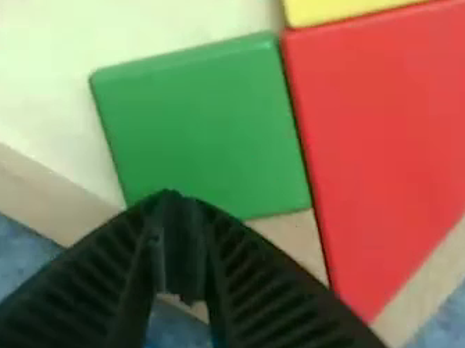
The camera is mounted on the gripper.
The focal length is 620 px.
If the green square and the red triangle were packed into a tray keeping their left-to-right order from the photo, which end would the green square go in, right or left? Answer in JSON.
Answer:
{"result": "left"}
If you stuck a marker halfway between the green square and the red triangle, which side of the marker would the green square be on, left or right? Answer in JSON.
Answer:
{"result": "left"}
